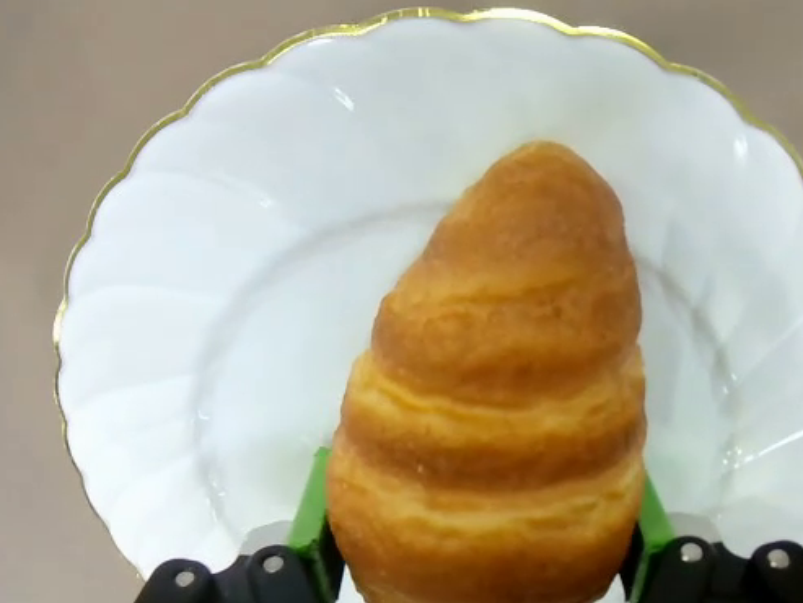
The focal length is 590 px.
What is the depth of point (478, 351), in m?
0.098
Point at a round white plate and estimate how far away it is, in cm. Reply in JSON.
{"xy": [207, 282], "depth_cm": 12.3}
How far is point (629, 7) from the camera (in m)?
0.107
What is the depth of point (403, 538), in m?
0.097
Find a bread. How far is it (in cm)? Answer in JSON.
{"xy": [500, 382], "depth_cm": 9.8}
